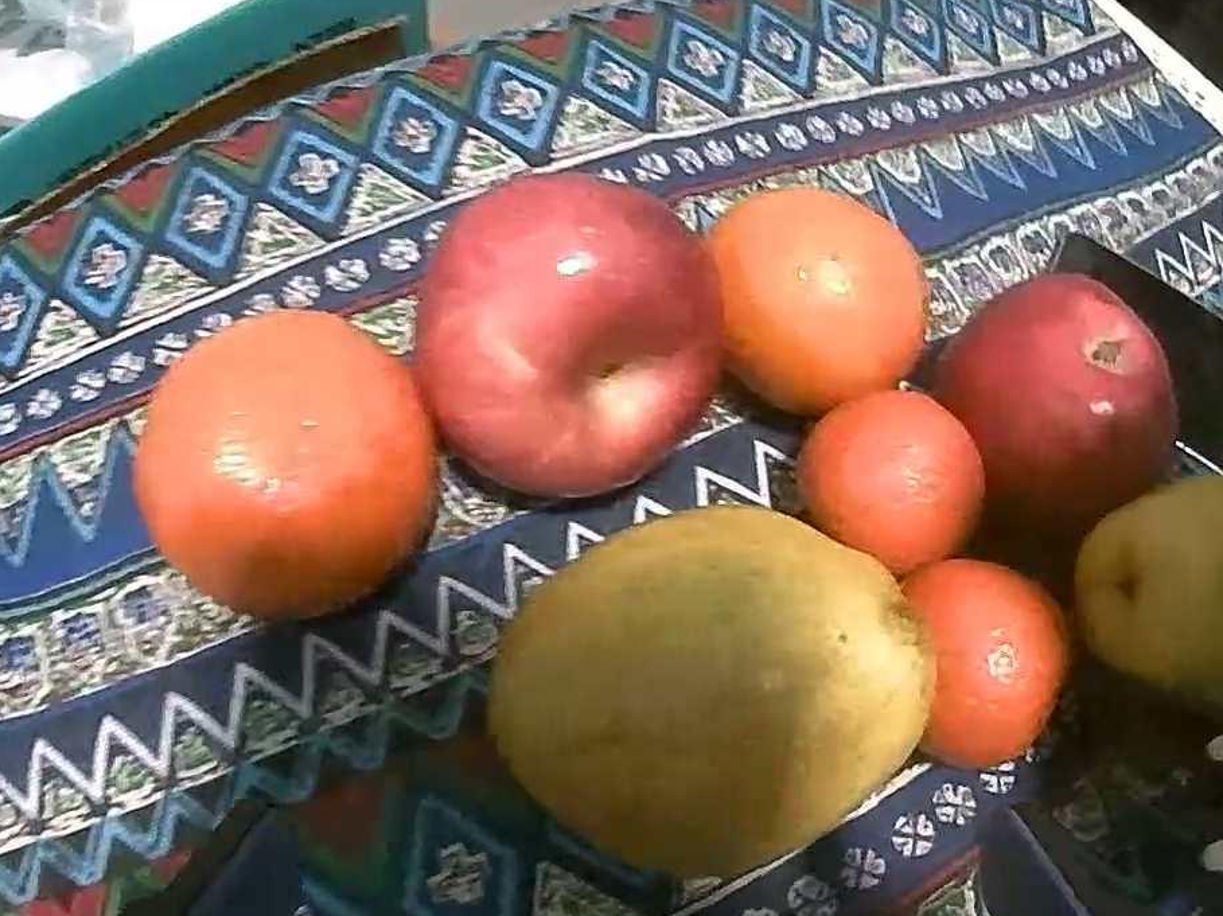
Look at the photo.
Q: Which side of the frame should the arm head for if it wants to avoid the teal box at (133, 131): right or left?
A: right
Q: If you guide a person facing the camera toward the teal box at (133, 131) by clock directions, with 12 straight ahead, is it closer to 9 o'clock or 3 o'clock?
A: 3 o'clock
